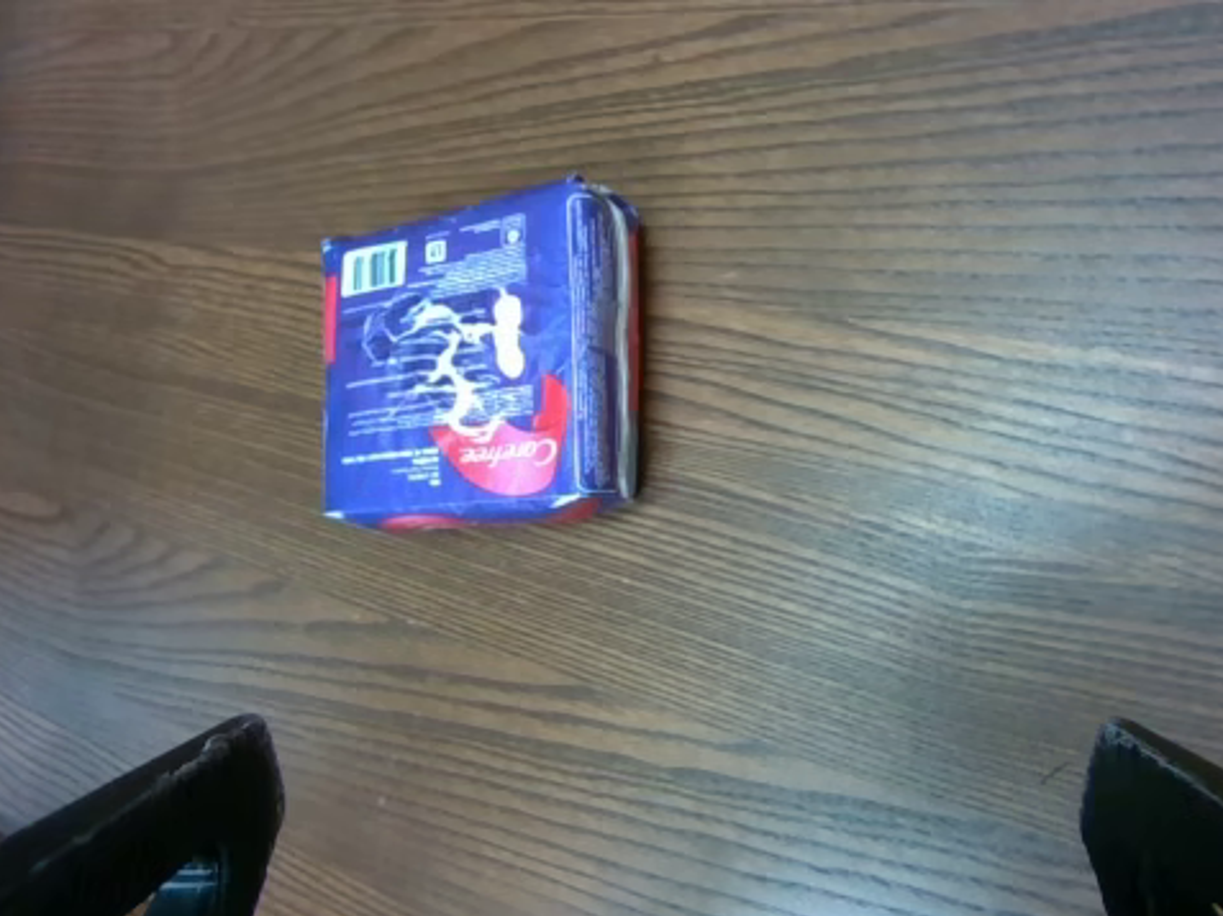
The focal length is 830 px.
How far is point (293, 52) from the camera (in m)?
0.443
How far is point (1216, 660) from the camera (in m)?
0.258
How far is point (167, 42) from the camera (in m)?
0.486
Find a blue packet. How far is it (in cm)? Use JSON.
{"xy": [483, 298], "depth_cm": 30.5}
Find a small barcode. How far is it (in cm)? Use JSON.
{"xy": [373, 268], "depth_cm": 32.9}
